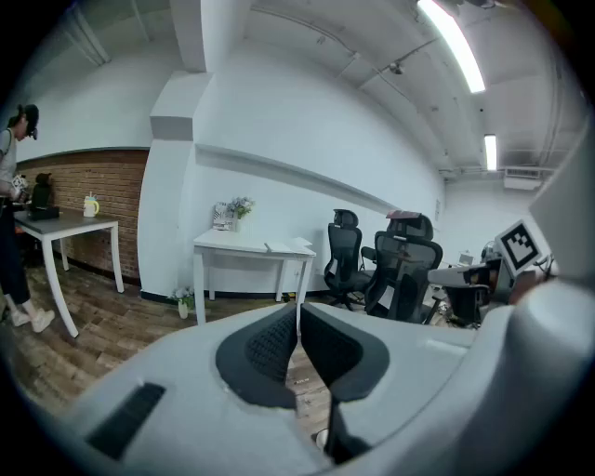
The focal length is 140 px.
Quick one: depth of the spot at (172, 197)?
About 0.90 metres.
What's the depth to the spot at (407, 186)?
2.10 metres or so.
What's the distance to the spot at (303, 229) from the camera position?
About 1.59 metres.
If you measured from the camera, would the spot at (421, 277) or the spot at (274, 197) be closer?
The nearer one is the spot at (421, 277).
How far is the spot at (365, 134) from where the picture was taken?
It's 1.56 metres away.
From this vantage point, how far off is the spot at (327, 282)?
It's about 1.51 metres away.
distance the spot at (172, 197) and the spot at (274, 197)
Close to 0.94 metres.
